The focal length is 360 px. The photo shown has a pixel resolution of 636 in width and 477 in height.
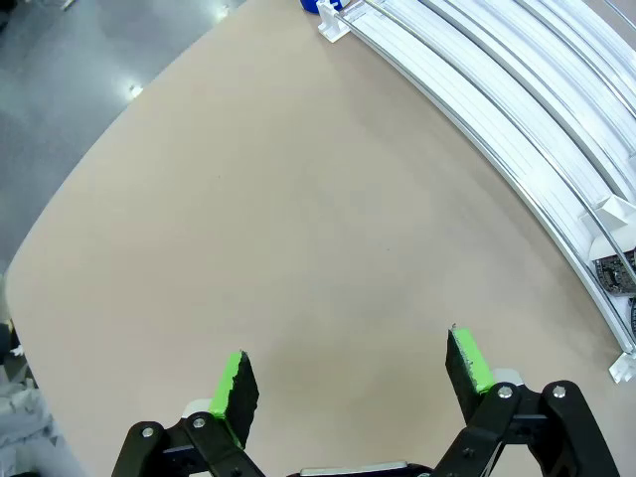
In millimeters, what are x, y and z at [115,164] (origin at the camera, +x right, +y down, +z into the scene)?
(-196, -77, 307)

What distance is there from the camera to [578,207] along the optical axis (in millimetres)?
213

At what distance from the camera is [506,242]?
22.9cm

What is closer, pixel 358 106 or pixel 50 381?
pixel 358 106

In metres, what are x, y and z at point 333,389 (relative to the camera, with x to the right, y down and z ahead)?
(0.011, 0.104, 0.242)

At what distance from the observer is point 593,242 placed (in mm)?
207

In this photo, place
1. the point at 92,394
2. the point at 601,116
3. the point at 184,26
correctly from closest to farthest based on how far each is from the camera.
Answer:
the point at 601,116 < the point at 92,394 < the point at 184,26

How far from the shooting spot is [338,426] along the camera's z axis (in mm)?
238

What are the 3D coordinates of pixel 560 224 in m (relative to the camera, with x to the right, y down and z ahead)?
(0.172, -0.014, 0.215)

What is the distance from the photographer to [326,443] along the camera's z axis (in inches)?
9.37

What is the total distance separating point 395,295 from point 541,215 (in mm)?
120

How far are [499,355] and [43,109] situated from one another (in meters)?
2.467

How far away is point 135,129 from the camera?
0.307m

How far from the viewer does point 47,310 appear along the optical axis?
0.311 meters

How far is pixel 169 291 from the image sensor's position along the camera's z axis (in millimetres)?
278

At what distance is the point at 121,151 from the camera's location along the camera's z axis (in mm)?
307

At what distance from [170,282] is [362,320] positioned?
157mm

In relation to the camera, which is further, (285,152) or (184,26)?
(184,26)

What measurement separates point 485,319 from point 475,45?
0.215 m

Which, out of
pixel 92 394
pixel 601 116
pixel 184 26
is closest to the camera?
pixel 601 116

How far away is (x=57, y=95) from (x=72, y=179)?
200.2 cm

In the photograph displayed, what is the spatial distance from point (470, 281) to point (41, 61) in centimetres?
287.1

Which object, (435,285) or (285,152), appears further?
(285,152)
